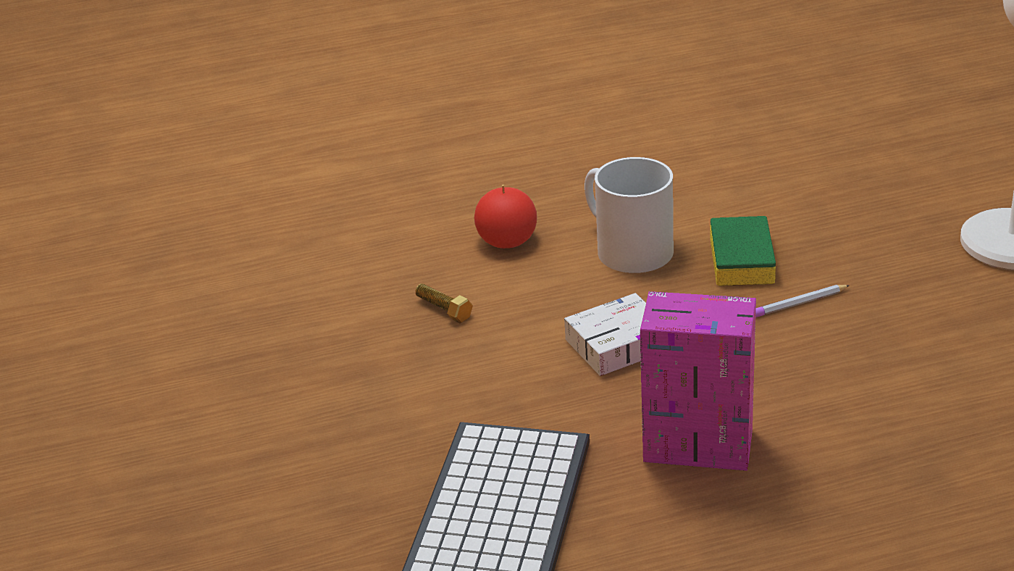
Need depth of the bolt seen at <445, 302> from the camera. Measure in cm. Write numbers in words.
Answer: one hundred sixty-six centimetres
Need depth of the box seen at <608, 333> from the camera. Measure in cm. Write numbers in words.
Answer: one hundred fifty-eight centimetres
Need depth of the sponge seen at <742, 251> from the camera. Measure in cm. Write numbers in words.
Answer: one hundred sixty-nine centimetres
